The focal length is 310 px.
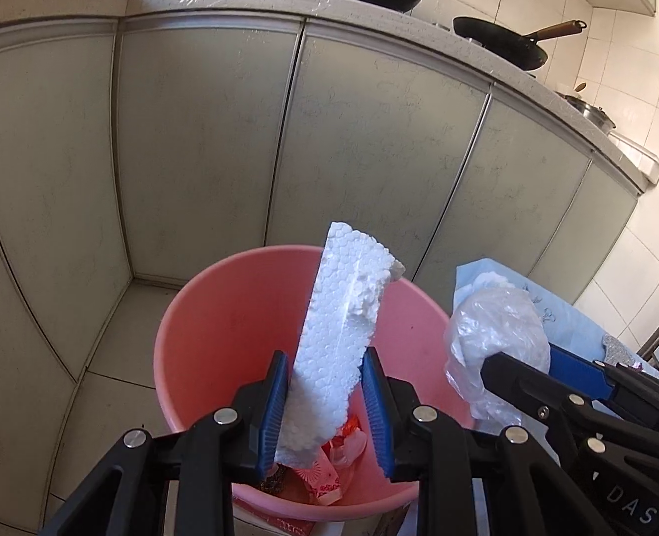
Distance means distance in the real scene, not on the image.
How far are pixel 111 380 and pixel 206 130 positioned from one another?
58.5 centimetres

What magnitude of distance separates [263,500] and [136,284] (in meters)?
0.842

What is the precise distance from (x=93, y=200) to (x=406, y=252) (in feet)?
2.424

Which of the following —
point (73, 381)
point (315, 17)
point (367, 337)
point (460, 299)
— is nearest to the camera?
point (367, 337)

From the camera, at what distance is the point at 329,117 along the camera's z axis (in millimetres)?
540

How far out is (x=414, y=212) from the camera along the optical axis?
0.681m

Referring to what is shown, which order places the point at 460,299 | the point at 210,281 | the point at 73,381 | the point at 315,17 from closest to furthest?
the point at 210,281 < the point at 460,299 < the point at 315,17 < the point at 73,381

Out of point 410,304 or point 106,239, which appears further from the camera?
point 106,239

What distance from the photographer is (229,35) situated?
1.375 ft

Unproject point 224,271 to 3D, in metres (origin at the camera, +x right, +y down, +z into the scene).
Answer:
(-0.084, 0.003, 0.234)

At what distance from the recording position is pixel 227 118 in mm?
524

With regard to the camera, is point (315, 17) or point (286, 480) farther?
point (315, 17)

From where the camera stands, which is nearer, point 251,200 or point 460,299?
point 460,299

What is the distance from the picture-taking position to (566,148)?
1.839ft

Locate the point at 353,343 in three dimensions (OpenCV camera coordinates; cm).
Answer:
(0.9, 2.9, 11.4)

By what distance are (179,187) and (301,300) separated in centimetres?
48.2

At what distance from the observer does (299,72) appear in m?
0.481

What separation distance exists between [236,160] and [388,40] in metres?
0.385

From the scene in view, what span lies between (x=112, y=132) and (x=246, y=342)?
0.572 m

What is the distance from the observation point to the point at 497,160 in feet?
1.957

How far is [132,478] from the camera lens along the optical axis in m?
0.046

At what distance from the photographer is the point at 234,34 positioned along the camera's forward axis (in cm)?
42.0

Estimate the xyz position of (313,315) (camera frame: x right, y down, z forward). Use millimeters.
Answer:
(-6, 18, 118)
